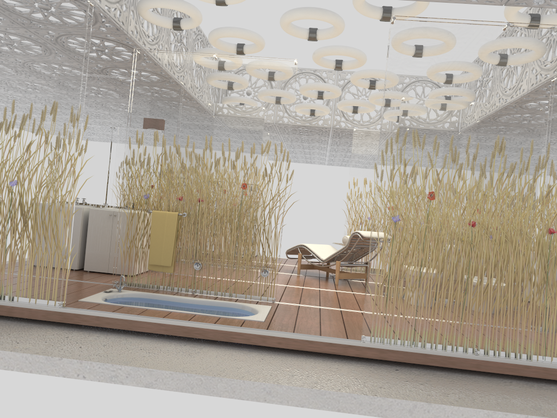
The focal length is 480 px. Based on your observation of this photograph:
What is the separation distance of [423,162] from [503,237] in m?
0.84

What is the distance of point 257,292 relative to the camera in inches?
203

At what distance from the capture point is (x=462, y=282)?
3.76 m

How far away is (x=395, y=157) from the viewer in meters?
3.82

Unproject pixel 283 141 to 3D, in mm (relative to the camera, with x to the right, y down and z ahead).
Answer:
(49, -717, 5145)

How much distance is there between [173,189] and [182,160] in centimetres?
33

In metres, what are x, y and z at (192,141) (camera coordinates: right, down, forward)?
(-0.93, -0.73, 5.23)

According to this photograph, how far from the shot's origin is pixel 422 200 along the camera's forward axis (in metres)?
3.79

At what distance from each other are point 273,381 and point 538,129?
2.75m

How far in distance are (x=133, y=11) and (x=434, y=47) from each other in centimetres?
352

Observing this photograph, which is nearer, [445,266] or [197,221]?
[445,266]

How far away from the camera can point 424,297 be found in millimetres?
3782

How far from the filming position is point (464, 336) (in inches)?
148

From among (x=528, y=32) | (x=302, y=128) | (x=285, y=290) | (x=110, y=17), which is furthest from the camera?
(x=302, y=128)

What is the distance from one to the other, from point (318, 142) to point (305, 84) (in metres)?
4.38

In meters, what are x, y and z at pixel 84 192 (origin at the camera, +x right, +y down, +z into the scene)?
(-2.65, -0.23, 6.60)

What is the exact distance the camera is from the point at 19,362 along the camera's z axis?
334 centimetres

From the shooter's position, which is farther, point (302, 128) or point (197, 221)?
point (302, 128)

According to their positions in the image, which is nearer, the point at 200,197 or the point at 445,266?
the point at 445,266

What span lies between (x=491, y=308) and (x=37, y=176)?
12.6 ft

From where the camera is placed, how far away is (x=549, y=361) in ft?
12.1

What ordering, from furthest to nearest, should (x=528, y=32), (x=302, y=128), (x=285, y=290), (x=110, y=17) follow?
1. (x=302, y=128)
2. (x=285, y=290)
3. (x=110, y=17)
4. (x=528, y=32)

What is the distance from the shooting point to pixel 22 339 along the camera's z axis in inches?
143
